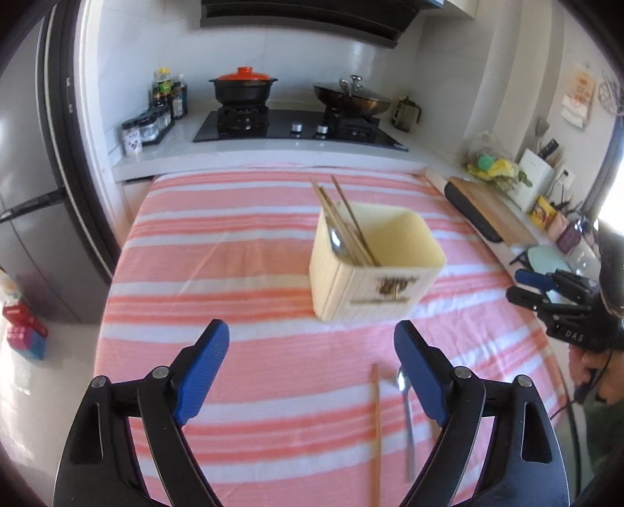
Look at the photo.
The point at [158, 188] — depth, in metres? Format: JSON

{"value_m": 0.511}

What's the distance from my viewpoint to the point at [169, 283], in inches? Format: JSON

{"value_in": 13.3}

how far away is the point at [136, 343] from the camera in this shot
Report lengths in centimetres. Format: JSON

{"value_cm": 26.0}

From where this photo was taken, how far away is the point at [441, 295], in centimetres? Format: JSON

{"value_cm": 40.2}

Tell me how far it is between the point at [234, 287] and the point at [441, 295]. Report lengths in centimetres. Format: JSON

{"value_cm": 36.5}

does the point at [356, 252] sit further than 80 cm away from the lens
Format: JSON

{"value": false}

